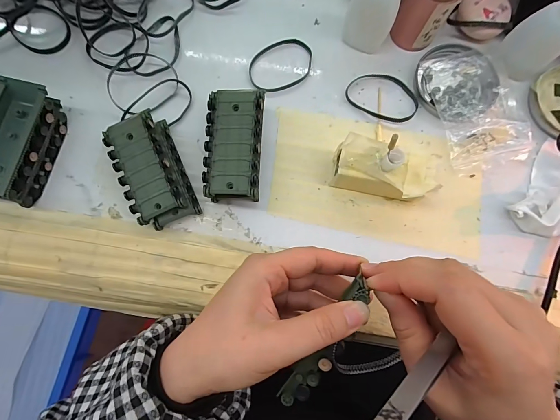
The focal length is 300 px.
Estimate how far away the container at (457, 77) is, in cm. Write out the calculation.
Edge pixels: (414, 82), (499, 82)
Physical size ≈ 8.3 cm
Apparent size = 499 - 414 = 85 px
Distance from the camera = focal length · physical size / apparent size = 300 · 8.3 / 85 = 29.3 cm
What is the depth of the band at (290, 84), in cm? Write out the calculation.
Edge pixels: (249, 65), (311, 65)
Physical size ≈ 6.2 cm
Apparent size = 311 - 249 = 62 px
Distance from the camera = focal length · physical size / apparent size = 300 · 6.2 / 62 = 30.0 cm
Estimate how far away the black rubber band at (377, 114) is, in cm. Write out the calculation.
Edge pixels: (350, 82), (415, 114)
Physical size ≈ 7.1 cm
Apparent size = √((415 - 350)² + (114 - 82)²) = 72 px
Distance from the camera = focal length · physical size / apparent size = 300 · 7.1 / 72 = 29.6 cm
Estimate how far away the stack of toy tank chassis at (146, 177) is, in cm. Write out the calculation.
Edge pixels: (129, 117), (171, 222)
Physical size ≈ 9.9 cm
Apparent size = √((171 - 129)² + (222 - 117)²) = 113 px
Distance from the camera = focal length · physical size / apparent size = 300 · 9.9 / 113 = 26.3 cm
